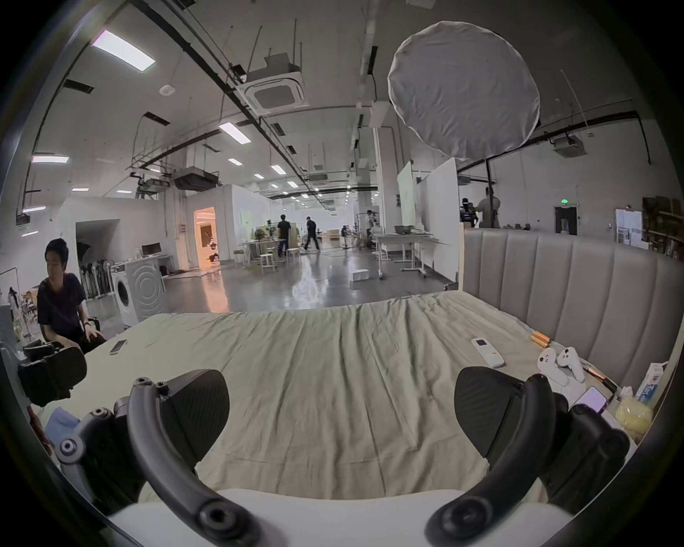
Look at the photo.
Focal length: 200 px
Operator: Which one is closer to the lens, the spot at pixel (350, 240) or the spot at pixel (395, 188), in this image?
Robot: spot at pixel (395, 188)
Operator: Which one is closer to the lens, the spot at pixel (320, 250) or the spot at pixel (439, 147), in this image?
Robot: spot at pixel (439, 147)
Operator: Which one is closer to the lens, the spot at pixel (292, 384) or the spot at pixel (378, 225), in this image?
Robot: spot at pixel (292, 384)
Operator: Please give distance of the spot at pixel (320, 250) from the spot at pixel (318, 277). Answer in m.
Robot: 3.1
